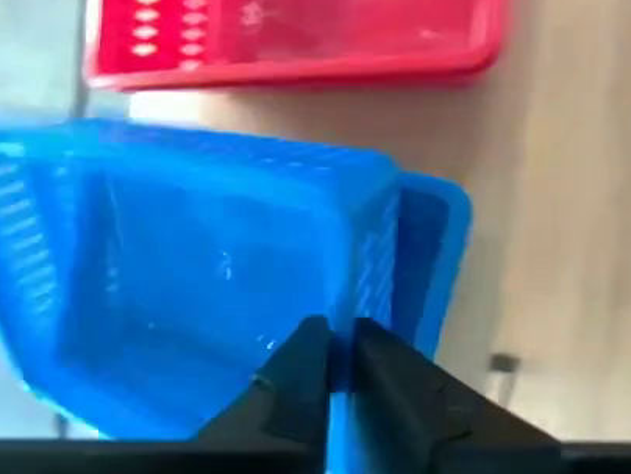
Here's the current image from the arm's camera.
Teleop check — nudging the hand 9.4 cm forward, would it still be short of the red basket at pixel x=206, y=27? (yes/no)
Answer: Yes
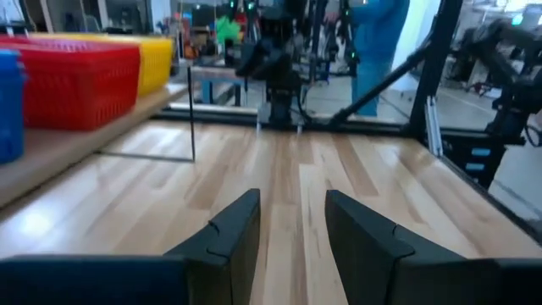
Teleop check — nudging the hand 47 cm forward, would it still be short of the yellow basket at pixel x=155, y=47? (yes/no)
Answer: No
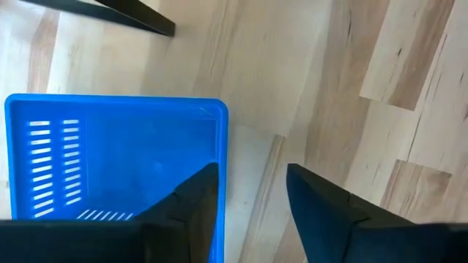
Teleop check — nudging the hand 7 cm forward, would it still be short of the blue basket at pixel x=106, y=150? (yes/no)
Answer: Yes
